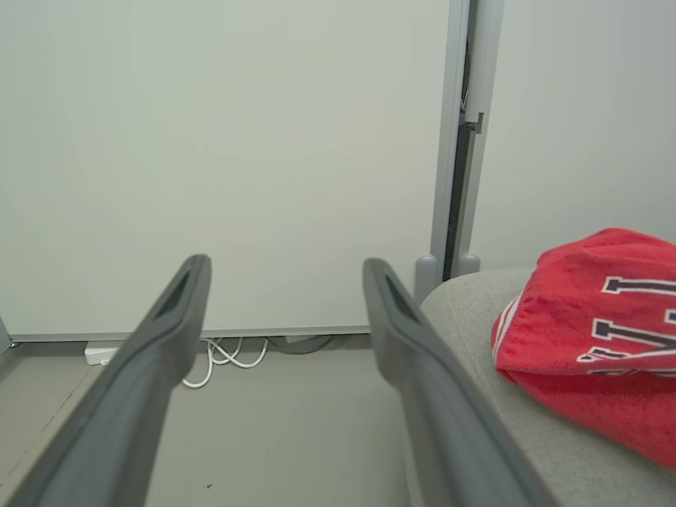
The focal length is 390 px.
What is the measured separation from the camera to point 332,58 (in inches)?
23.67

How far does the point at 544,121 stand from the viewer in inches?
26.10

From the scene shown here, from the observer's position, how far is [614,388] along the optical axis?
0.253m

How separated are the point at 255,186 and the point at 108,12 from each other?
1.160 feet

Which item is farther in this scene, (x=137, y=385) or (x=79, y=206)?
(x=79, y=206)

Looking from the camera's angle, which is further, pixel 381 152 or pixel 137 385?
pixel 381 152

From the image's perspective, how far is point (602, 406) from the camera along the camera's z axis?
0.834 ft

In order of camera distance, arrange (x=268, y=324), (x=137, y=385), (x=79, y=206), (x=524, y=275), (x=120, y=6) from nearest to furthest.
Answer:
1. (x=137, y=385)
2. (x=524, y=275)
3. (x=120, y=6)
4. (x=79, y=206)
5. (x=268, y=324)

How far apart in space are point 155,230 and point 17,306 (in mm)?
393

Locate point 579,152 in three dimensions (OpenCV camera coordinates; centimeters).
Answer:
(40.2, -17.0, 68.8)

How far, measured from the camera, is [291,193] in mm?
692

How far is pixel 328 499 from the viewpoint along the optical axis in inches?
22.73

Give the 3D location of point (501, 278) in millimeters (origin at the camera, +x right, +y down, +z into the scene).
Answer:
(189, 29, 477)

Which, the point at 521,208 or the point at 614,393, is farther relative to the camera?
the point at 521,208

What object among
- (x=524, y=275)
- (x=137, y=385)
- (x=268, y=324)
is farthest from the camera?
(x=268, y=324)

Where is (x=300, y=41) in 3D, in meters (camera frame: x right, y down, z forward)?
(-0.058, -0.327, 0.586)

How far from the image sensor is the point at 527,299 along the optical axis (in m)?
0.316

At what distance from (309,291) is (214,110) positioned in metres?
0.386

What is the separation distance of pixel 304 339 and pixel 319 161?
0.430 meters

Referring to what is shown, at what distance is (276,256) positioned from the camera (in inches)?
29.38

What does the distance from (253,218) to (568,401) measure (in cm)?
56.1

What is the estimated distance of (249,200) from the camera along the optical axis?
0.693m

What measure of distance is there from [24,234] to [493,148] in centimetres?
89.2
